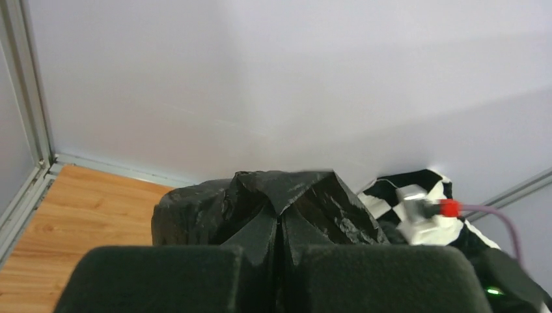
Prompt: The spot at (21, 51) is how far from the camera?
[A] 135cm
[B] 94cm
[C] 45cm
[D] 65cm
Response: [C]

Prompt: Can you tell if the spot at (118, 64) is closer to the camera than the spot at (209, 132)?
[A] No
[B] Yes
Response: [B]

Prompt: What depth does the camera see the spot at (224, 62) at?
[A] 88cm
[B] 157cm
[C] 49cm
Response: [C]

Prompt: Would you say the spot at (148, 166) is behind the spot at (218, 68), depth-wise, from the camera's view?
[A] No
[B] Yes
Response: [B]

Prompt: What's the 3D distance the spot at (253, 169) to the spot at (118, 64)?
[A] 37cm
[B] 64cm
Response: [A]

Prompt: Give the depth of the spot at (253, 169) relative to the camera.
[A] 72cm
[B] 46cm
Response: [A]

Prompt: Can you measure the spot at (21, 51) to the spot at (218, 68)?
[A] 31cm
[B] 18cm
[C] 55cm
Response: [A]

